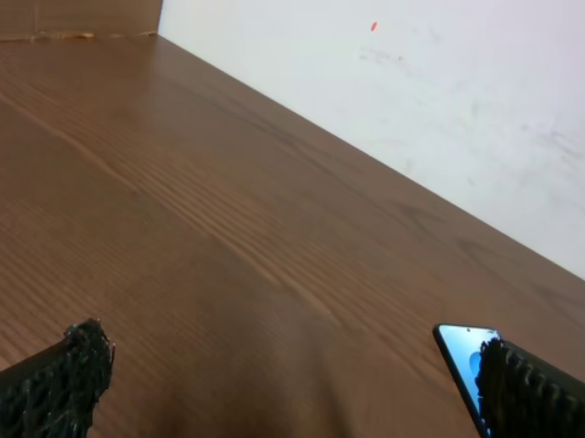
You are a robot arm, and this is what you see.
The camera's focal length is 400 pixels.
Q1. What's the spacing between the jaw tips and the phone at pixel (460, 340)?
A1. 305 millimetres.

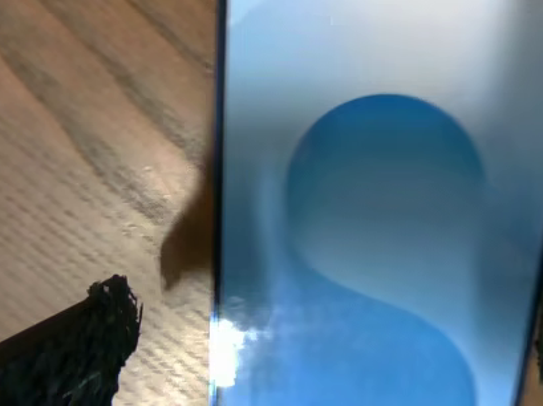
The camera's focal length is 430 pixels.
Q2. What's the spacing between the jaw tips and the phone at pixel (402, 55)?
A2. 60 millimetres.

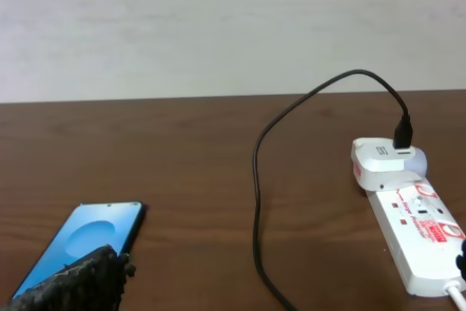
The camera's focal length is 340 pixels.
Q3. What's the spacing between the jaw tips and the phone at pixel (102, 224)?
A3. 288 millimetres.

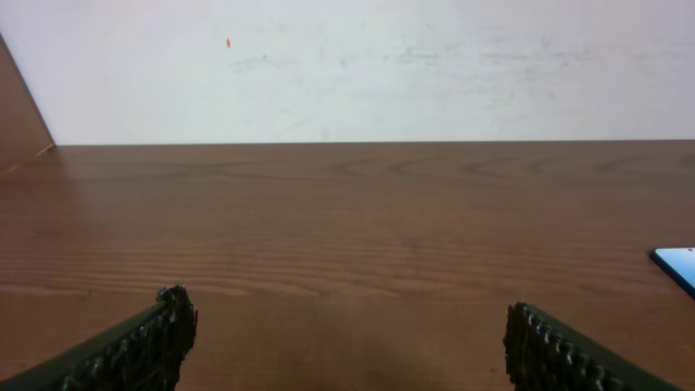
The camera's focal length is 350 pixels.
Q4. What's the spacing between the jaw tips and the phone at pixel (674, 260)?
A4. 405 millimetres.

